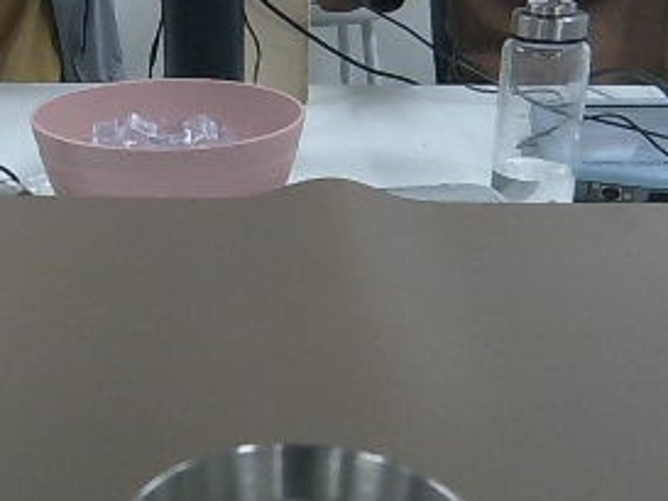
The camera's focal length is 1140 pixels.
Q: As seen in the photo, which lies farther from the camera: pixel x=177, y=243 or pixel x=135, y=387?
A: Pixel x=177, y=243.
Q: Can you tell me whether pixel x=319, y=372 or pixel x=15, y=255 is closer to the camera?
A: Pixel x=319, y=372.
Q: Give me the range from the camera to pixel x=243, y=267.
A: 20.6 in.
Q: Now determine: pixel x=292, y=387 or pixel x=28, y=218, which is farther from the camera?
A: Pixel x=28, y=218.
